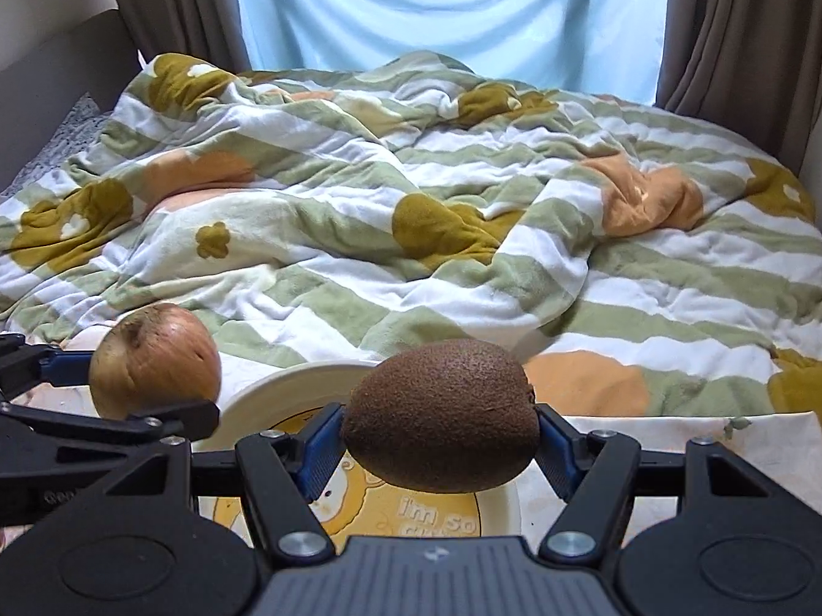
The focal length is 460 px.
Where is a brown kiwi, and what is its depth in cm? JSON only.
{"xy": [444, 417], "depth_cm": 11.3}
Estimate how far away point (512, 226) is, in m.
0.68
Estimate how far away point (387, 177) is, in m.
0.71
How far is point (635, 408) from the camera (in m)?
0.42
